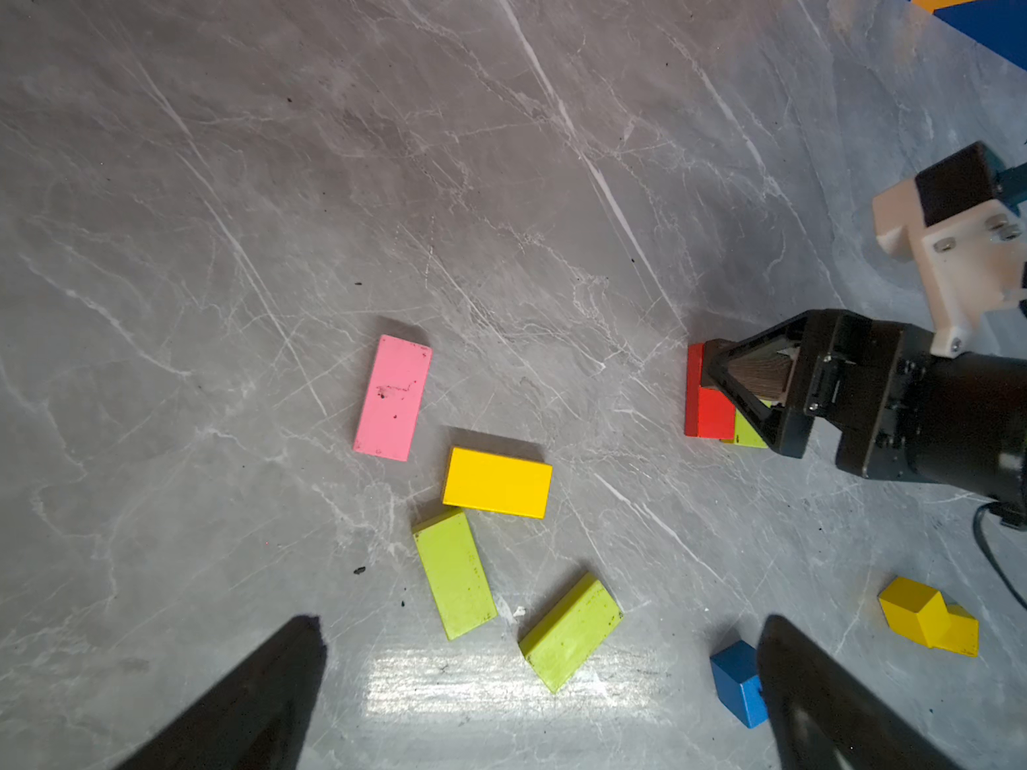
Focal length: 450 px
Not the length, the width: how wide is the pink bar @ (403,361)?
About 1.1 in.
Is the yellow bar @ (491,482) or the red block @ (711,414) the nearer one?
The yellow bar.
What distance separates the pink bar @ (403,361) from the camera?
About 9.5 in.
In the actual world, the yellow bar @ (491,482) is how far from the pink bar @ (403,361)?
About 3.2 in.
